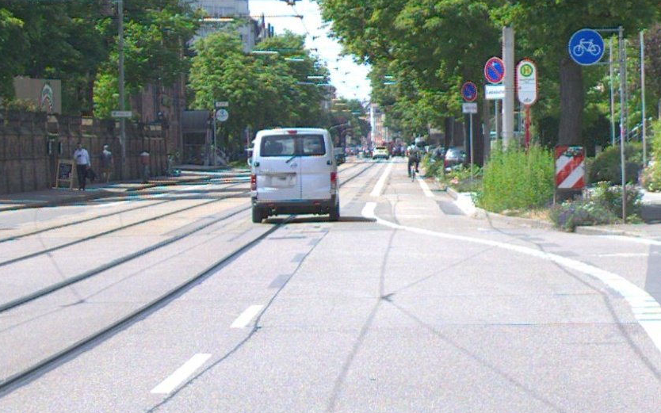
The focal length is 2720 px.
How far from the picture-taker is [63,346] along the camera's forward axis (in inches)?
797

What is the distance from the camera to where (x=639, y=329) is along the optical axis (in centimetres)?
2190

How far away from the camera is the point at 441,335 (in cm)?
2119

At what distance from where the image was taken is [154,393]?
16.6 metres

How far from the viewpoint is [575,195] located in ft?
172

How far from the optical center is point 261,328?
22.1m

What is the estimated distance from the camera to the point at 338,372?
1799 centimetres

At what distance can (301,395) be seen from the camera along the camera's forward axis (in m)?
16.5

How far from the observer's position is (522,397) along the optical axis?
16499mm
